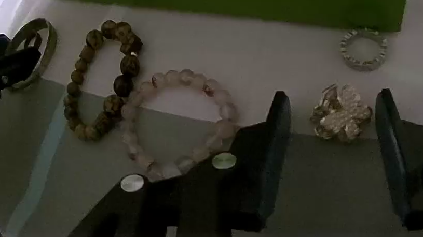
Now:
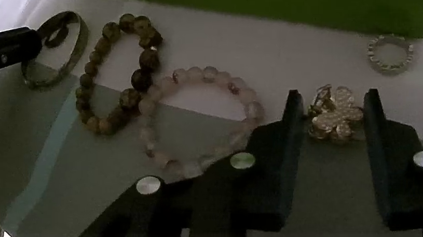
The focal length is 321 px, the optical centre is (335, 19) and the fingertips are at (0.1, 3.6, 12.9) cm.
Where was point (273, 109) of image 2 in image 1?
[247, 110]
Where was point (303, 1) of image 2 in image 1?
out of view
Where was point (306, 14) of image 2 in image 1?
[283, 12]
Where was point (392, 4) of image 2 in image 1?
out of view
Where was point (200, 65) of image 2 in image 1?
[177, 69]
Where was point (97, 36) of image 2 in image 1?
[83, 44]
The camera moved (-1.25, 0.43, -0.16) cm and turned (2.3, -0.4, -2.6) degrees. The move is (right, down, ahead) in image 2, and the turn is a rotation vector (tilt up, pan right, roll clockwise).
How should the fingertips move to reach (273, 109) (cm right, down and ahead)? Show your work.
In image 1: (247, 110)
Lens distortion: too large to triangulate
Estimated depth: about 13.2 cm
Right of the camera: about -2.7 cm
Down from the camera: about 3.9 cm
Offset = (right, down, depth) - fingertips = (-2.7, 3.9, 13.2) - (0.1, 3.6, 12.9) = (-2.8, 0.3, 0.3) cm
Between the fingers? maybe
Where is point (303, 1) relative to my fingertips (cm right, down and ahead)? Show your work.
In image 1: out of view, so can't triangulate
Estimated depth: about 15.2 cm
Right of the camera = (x - centre x) * depth / focal length = (303 - 335) * 15.2 / 321 = -1.5 cm
Down from the camera = (y - centre y) * depth / focal length = (1 - 19) * 15.2 / 321 = -0.9 cm
Offset = (right, down, depth) - fingertips = (-1.5, -0.9, 15.2) - (0.1, 3.6, 12.9) = (-1.6, -4.5, 2.3) cm
Between the fingers? no
